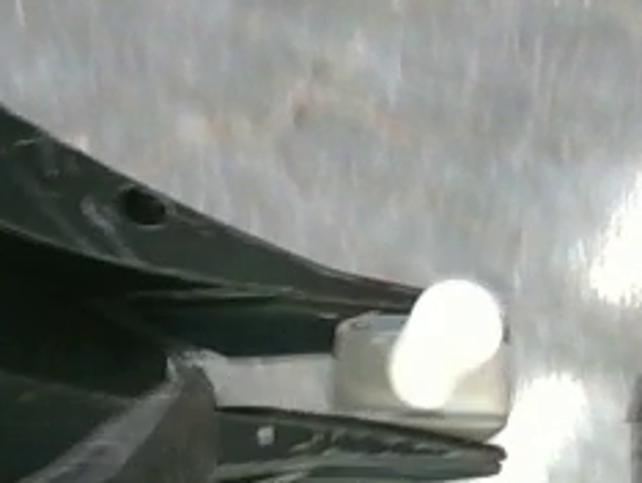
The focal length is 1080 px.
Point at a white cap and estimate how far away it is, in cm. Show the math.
Location: (454, 330)
Edge pixels: (411, 311), (472, 372)
Apparent span = sqrt((472 - 411)^2 + (372 - 311)^2) = 86 px
Physical span: about 1.5 cm
Distance = focal length * physical span / apparent span = 1080 * 1.5 / 86 = 18.8 cm
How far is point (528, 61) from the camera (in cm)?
54.8
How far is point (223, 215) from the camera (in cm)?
62.6
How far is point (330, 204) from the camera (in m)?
0.59
